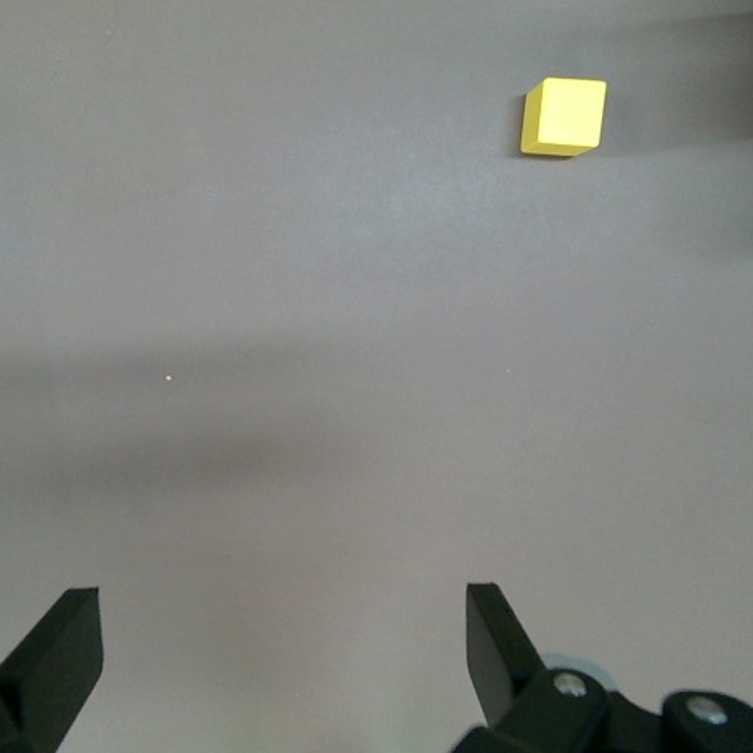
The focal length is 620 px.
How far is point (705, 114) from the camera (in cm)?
52.5
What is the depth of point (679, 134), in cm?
52.8
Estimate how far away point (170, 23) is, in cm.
51.9
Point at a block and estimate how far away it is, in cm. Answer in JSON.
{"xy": [562, 116], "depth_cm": 48.7}
